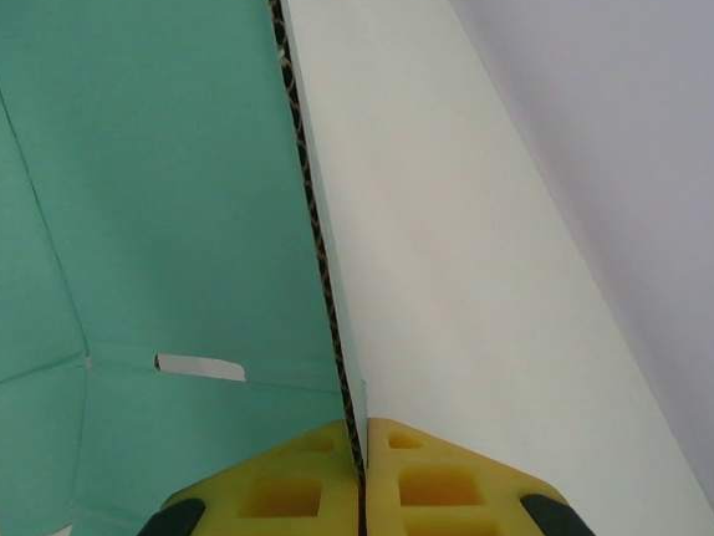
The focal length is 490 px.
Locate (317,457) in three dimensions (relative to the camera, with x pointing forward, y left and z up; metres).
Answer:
(0.076, 0.006, -0.029)

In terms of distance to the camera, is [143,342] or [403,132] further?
[403,132]

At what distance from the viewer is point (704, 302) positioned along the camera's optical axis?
0.387 m

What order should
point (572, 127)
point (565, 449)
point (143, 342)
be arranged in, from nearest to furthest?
point (143, 342) < point (565, 449) < point (572, 127)

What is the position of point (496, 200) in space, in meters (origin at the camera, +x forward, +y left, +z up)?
(0.380, -0.109, 0.053)

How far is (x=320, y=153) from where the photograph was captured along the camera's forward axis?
0.874 ft

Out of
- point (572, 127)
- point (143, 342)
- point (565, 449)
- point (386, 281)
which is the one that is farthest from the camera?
point (572, 127)

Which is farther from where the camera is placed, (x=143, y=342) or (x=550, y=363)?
(x=550, y=363)

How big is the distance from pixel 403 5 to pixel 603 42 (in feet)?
0.538

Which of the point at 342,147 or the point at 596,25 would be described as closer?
the point at 342,147

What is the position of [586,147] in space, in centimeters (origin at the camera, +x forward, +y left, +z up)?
(42.6, -20.2, 10.7)

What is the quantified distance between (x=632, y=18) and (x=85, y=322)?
0.421m

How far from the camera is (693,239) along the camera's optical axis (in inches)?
15.11

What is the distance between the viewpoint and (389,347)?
0.851ft

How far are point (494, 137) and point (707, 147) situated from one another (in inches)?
6.08

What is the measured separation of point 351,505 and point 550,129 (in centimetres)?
44.8

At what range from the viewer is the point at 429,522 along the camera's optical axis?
60 millimetres

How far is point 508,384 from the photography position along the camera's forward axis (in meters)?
0.318

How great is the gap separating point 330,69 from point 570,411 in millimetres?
292

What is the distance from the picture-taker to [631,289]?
16.95 inches

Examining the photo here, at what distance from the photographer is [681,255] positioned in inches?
15.52

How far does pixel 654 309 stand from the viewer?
418 mm

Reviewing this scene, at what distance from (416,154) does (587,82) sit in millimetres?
190
